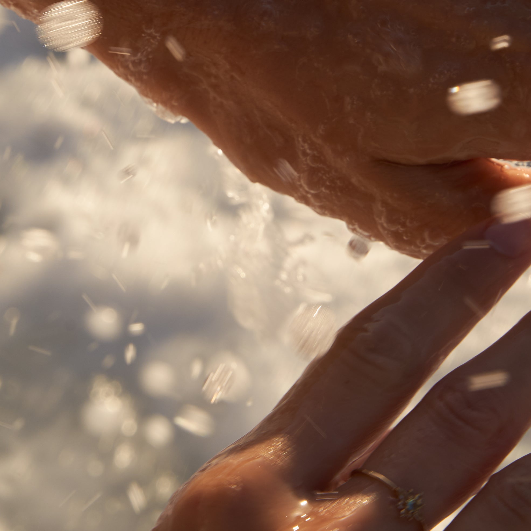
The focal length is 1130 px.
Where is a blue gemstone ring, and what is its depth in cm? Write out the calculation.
Pixel: (401, 498)
Edges: (358, 469), (424, 520)
Apparent size = sqrt((424 - 358)^2 + (520 - 469)^2) = 83 px
Physical size ≈ 1.9 cm
Distance from the camera = focal length * physical size / apparent size = 1130 * 1.9 / 83 = 25.9 cm
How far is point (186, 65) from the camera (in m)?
0.33
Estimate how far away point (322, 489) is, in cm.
26.0
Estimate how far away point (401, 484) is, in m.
0.26
